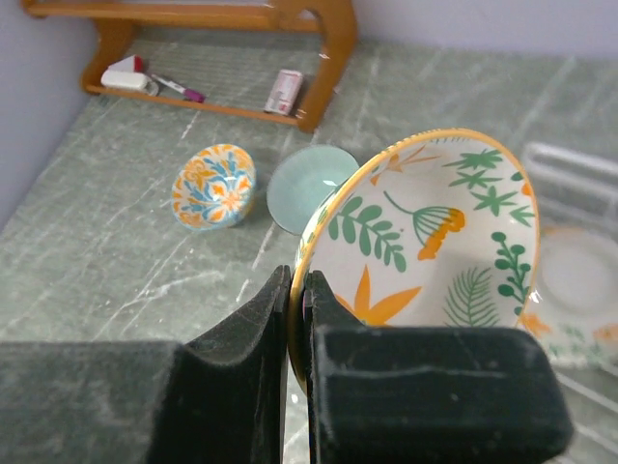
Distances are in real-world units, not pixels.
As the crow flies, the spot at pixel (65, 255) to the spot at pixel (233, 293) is 31.9 cm.
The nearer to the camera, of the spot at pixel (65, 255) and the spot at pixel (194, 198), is the spot at pixel (194, 198).
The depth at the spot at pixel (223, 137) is 57.5 cm.
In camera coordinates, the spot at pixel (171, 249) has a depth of 52.7 cm.
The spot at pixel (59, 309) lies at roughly 55.3 cm from the camera.
